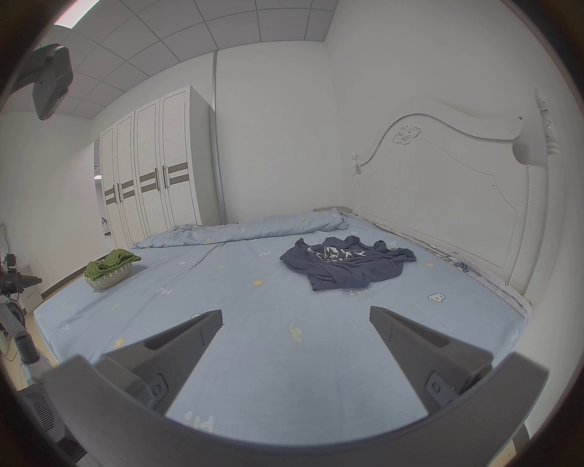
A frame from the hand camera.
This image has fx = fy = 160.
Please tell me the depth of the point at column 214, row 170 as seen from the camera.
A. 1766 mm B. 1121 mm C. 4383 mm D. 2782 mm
A.

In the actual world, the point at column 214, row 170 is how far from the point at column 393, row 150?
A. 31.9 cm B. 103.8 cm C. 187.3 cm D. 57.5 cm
C.

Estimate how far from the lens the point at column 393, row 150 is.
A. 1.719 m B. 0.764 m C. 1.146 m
B.

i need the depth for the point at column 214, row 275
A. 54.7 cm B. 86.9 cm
A.

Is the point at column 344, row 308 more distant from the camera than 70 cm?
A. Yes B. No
B.

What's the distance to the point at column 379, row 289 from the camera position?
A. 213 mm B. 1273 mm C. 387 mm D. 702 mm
C.

